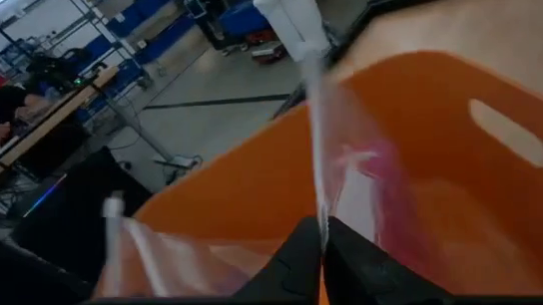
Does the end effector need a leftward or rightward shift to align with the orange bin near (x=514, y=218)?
right
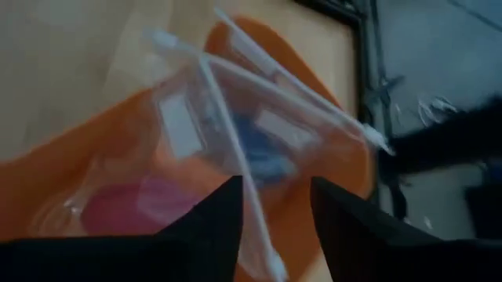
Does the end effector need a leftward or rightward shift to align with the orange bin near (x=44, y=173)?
left
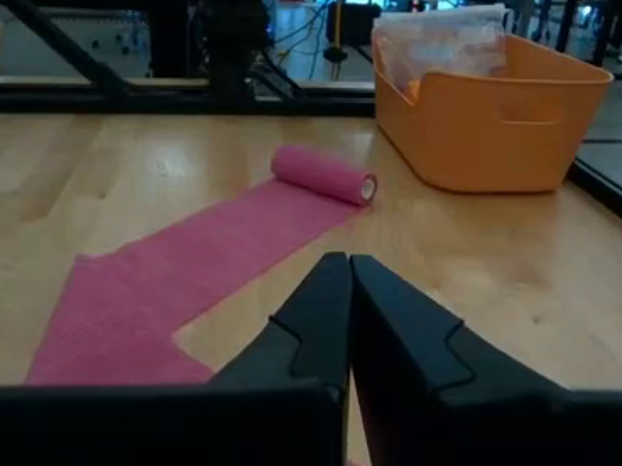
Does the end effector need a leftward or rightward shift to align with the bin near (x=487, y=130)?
right
